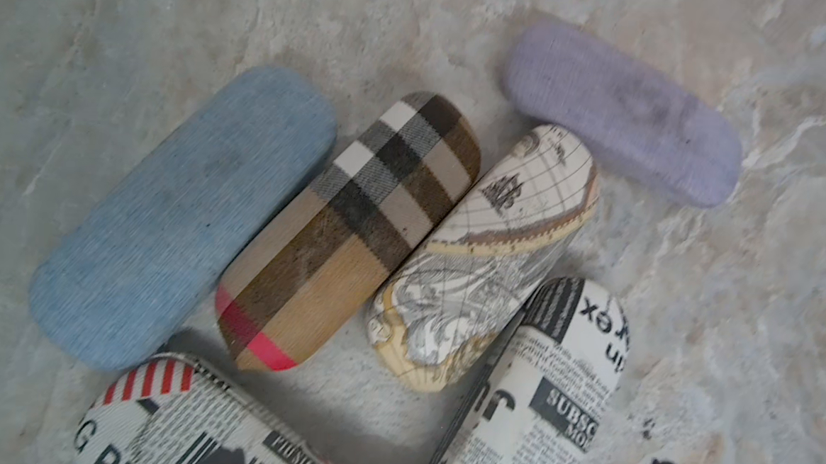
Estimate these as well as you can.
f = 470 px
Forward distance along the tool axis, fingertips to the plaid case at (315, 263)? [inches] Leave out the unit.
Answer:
4.8
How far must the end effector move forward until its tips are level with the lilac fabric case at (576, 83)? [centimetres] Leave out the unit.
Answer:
21.7
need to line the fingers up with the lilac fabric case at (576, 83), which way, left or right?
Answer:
right
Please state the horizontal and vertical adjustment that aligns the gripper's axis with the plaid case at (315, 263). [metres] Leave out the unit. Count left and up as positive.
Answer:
(+0.063, -0.040)
